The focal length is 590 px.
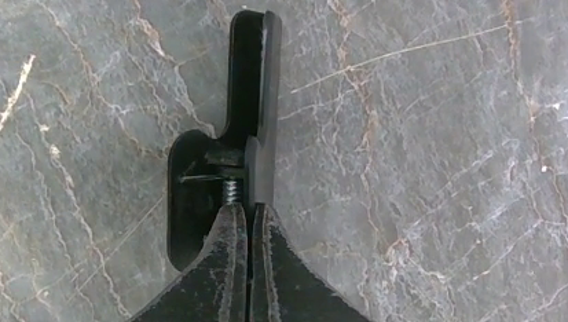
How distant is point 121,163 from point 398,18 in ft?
0.33

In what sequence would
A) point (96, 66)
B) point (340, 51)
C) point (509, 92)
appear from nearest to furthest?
1. point (96, 66)
2. point (340, 51)
3. point (509, 92)

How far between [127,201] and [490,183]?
0.421 ft

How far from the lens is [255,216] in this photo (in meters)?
0.14

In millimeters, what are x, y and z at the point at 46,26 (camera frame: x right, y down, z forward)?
(-67, -38, 163)

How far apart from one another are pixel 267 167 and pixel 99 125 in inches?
2.03

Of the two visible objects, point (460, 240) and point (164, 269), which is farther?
point (460, 240)

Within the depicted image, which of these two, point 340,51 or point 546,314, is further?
point 546,314

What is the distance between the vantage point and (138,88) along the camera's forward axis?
6.84 inches

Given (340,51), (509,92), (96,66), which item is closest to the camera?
(96,66)

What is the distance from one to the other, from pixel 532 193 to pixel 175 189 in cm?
14.2

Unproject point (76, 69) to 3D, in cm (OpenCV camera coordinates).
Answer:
(-6.0, -2.6, 16.8)

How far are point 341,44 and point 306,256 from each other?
2.78 inches

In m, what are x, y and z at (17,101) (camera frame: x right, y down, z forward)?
(-0.075, -0.017, 0.164)

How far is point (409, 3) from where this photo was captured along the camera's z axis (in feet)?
0.65

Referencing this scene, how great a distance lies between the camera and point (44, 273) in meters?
0.17

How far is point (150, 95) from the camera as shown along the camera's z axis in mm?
175

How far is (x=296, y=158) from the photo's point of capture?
0.632 ft

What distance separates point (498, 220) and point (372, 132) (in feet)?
0.20

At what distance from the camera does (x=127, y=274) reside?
0.18 meters

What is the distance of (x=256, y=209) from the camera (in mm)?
141

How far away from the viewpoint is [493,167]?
0.712ft
